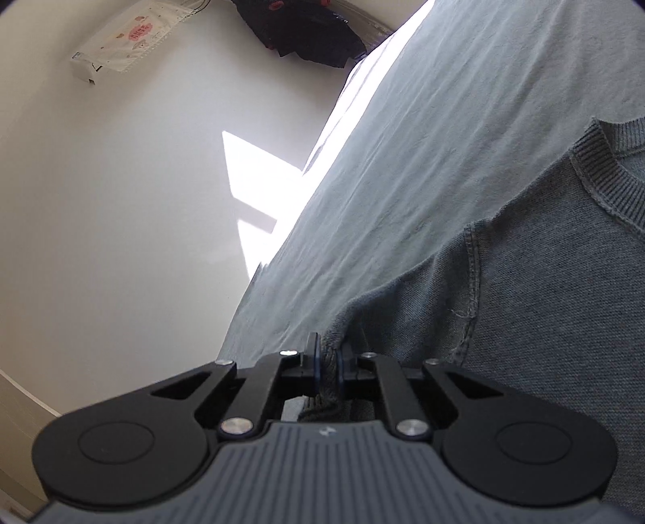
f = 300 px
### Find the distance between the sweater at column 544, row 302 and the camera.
4.8 in

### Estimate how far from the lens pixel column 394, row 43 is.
32.1 in

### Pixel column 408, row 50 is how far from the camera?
24.1 in

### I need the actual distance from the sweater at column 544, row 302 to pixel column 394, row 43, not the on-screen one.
42.2 in

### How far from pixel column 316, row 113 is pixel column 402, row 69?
54.6 in

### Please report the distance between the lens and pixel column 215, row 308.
58.9 in

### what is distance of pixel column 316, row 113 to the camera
71.8 in

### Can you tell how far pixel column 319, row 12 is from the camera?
57.1 in

